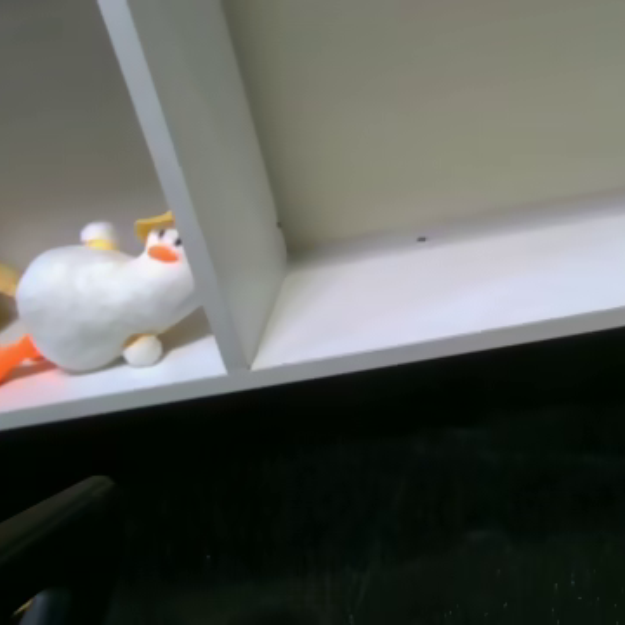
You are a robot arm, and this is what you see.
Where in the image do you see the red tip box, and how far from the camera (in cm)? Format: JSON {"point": null, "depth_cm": null}
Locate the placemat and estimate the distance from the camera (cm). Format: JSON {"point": null, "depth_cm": null}
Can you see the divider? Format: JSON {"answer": true}
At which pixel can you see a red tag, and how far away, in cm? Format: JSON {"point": null, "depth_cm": null}
